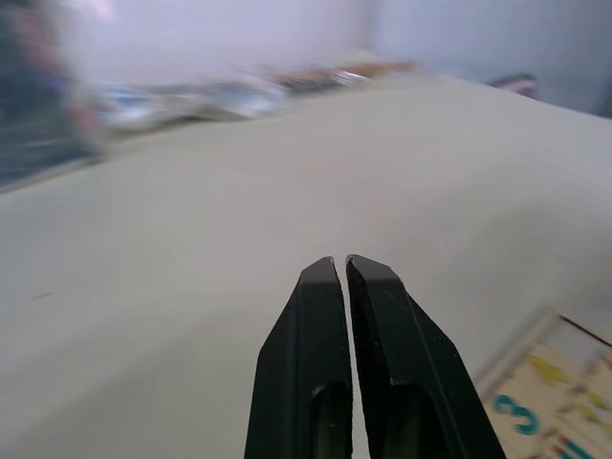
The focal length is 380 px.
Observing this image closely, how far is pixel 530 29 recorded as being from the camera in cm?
89.7

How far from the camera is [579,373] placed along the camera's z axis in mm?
208

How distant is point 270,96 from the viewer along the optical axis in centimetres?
50.5

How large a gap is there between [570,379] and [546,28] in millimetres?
970

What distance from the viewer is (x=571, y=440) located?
0.580 ft

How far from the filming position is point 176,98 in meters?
0.472

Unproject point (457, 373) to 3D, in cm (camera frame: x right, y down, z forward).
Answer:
(2.5, 2.4, 6.3)

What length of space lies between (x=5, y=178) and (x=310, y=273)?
0.351 m

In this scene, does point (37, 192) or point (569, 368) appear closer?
point (569, 368)

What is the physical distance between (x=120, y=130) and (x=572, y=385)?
431 mm

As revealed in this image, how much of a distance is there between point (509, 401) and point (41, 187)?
40.0 centimetres

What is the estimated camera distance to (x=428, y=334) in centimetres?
6.8

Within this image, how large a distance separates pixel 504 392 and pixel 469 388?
16.7 centimetres

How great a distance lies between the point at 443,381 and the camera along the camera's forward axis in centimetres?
6.1

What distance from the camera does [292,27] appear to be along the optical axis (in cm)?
81.1

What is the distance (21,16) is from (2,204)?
153 mm

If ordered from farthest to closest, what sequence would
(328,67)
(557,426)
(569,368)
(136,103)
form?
(328,67) > (136,103) > (569,368) > (557,426)

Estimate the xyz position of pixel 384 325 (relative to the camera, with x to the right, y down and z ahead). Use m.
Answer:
(0.014, 0.018, 0.069)

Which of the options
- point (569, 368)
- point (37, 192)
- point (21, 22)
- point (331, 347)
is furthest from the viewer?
point (37, 192)

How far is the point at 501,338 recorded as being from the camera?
230mm

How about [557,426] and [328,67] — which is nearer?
[557,426]

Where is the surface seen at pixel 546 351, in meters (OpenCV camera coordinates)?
(0.143, 0.073, 0.221)

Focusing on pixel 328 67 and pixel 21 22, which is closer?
pixel 21 22
